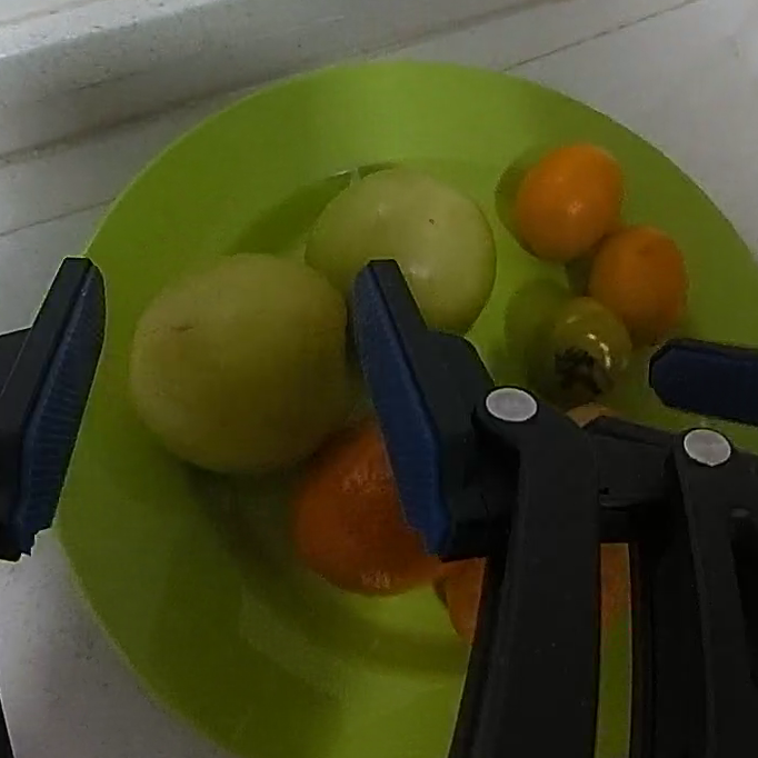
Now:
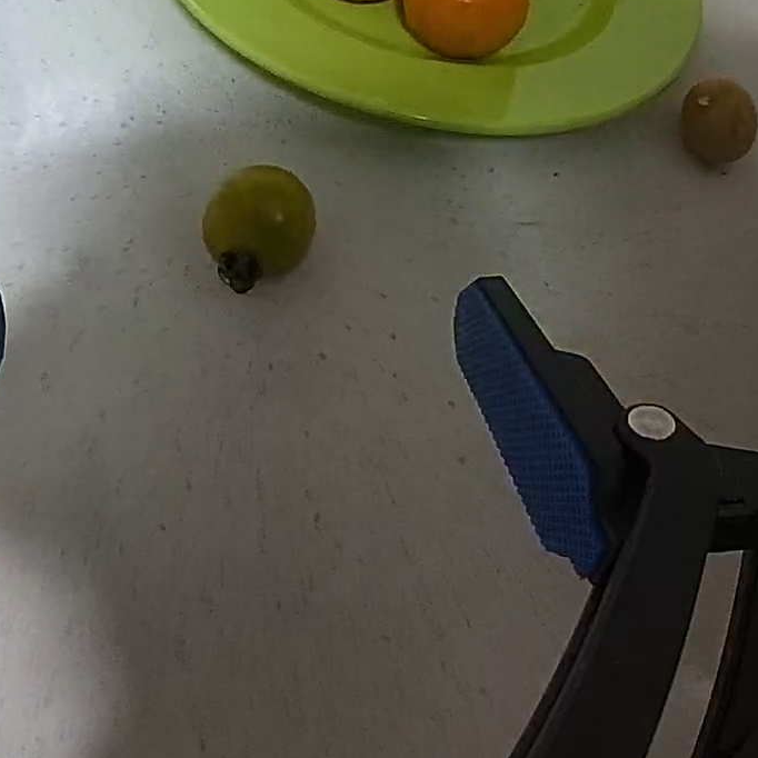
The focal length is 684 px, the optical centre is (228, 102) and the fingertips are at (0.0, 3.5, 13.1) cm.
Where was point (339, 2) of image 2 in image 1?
[356, 595]
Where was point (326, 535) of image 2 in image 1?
out of view
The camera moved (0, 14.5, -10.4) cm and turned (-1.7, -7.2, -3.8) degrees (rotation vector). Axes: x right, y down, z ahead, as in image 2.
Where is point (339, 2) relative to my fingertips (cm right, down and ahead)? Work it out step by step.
Match in image 1: (356, 595)
Lens distortion: too large to triangulate
Depth ≈ 23.5 cm
Right of the camera = (x − centre x) × depth ÷ focal length = (339 − 228) × 23.5 ÷ 684 = 3.8 cm
Down from the camera = (y − centre y) × depth ÷ focal length = (2 − 102) × 23.5 ÷ 684 = -3.4 cm
From the fingertips = (right, down, depth) − fingertips = (3.8, -3.4, 23.5) − (0.0, 3.5, 13.1) = (3.8, -6.9, 10.4) cm
Between the fingers? no
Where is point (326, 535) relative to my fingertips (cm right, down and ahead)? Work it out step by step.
Match in image 1: out of view, so can't triangulate
Depth ≈ 12.7 cm
Right of the camera ≈ 2.1 cm
Down from the camera ≈ 9.5 cm
From the fingertips = (right, down, depth) − fingertips = (2.1, 9.5, 12.7) − (0.0, 3.5, 13.1) = (2.1, 6.0, -0.4) cm
Between the fingers? no
